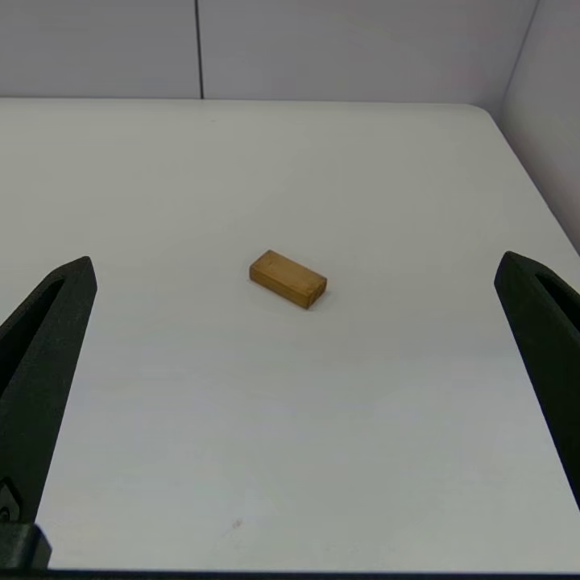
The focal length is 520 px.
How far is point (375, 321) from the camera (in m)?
0.41
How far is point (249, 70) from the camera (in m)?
0.69
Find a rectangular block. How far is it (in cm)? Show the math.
Position in the image: (287, 279)
Edges: (254, 262), (320, 296)
Span in pixels = sqrt((320 - 254)**2 + (296 - 262)**2) = 74 px
True span ~ 6.3 cm
Distance from the camera = focal length * true span / span in pixels = 520 * 6.3 / 74 = 44.3 cm
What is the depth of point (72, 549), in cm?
28.8
